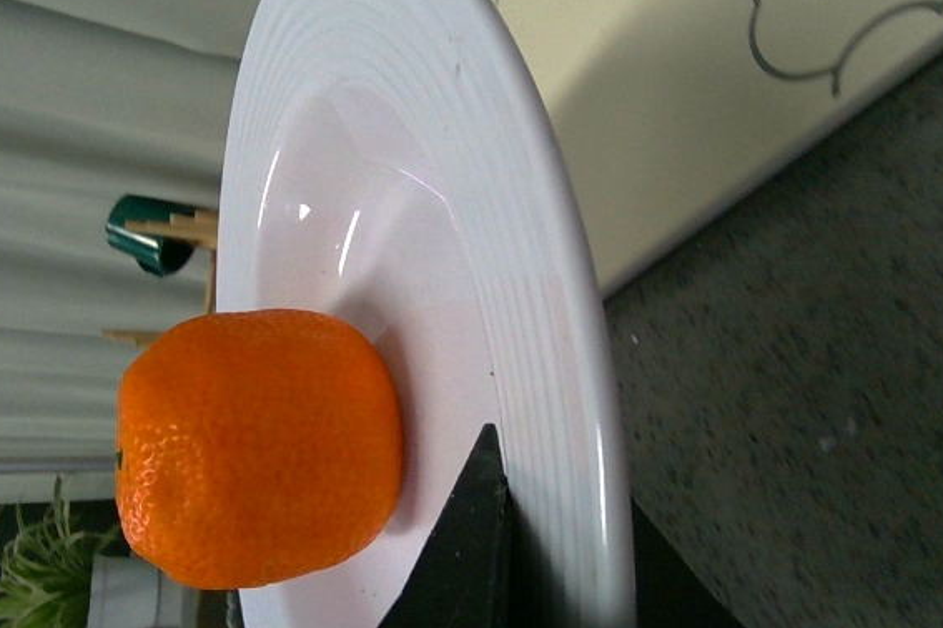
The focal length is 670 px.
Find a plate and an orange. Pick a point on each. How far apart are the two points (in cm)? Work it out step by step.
Plate: at (398, 201), depth ~ 16.3 cm
Orange: at (261, 446), depth ~ 14.2 cm
Difference across the image ~ 6.2 cm
Depth difference = 16.3 - 14.2 = 2.1 cm
Distance = sqrt(difference across the image**2 + depth difference**2) = sqrt(6.2**2 + 2.1**2) = 6.5 cm
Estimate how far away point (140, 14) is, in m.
0.445
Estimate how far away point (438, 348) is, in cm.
15.2
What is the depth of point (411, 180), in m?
0.155
